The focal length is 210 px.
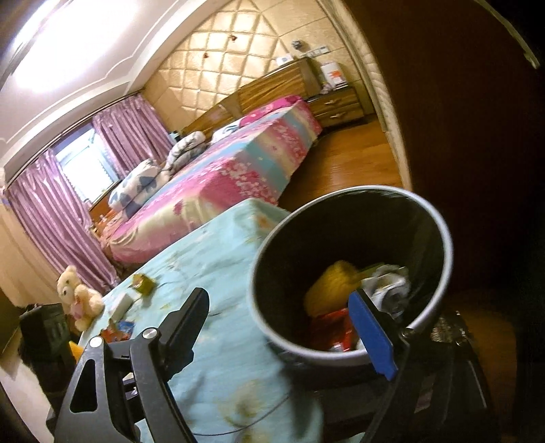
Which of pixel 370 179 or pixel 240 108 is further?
pixel 240 108

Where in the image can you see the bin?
(439, 272)

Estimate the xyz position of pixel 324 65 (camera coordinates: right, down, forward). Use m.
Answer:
(0.487, -1.725, 1.589)

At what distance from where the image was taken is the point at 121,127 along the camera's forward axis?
2072 mm

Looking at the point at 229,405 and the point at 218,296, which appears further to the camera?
the point at 218,296

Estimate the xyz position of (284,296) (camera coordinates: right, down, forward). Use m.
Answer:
(0.009, 0.068, 0.224)

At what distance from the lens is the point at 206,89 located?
2172 mm

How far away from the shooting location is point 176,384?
0.17 m

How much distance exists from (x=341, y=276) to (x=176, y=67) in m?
3.28

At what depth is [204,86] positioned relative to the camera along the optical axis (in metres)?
2.13

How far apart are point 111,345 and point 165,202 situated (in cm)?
99.8

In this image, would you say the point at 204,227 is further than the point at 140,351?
Yes

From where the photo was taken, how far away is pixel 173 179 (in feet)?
4.80

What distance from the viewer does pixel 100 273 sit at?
1.74 meters

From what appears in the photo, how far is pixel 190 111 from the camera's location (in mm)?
2447

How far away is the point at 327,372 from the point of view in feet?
0.45

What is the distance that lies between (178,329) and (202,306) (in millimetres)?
24

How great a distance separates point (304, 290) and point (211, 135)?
2.76 meters
